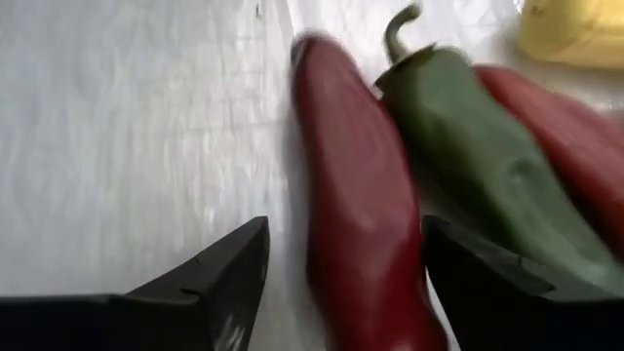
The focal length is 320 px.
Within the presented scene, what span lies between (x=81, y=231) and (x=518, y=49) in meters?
0.223

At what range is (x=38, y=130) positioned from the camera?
0.122 metres

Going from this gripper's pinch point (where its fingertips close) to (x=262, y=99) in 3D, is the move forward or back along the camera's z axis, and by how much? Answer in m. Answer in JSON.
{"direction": "forward", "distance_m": 0.030}

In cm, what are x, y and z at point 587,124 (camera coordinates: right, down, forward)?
(11.5, -2.2, 13.2)

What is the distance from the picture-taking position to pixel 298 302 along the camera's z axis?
0.388 feet

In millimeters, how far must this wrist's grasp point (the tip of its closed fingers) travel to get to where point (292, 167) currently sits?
38

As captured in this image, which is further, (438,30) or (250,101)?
(438,30)

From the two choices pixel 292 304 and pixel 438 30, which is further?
pixel 438 30

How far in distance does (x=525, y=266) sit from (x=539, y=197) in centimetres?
5.2

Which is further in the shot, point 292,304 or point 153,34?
point 153,34

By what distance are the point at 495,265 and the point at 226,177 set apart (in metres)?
0.096

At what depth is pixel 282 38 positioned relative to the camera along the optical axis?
0.149 m

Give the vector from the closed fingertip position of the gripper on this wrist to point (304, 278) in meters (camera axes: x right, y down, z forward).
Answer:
(-0.014, 0.020, 0.012)

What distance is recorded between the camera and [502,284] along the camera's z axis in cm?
6.6

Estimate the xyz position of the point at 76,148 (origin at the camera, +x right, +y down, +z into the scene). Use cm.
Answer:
(-9.2, -1.1, 12.2)

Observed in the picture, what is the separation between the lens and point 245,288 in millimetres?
83

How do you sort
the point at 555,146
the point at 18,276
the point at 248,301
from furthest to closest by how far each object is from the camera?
1. the point at 555,146
2. the point at 18,276
3. the point at 248,301

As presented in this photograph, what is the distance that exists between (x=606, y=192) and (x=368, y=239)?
102mm

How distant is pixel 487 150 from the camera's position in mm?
109

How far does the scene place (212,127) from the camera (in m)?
0.132

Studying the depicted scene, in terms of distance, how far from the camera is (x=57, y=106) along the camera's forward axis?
12.5cm

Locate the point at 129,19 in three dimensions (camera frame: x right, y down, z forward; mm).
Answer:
(-82, -71, 141)

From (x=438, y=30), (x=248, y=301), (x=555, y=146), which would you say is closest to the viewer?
(x=248, y=301)

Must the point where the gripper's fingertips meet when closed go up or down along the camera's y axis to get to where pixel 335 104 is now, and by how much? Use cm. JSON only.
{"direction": "up", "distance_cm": 4.4}

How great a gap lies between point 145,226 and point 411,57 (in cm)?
11.8

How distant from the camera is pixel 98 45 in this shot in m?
0.134

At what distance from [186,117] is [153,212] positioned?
41 millimetres
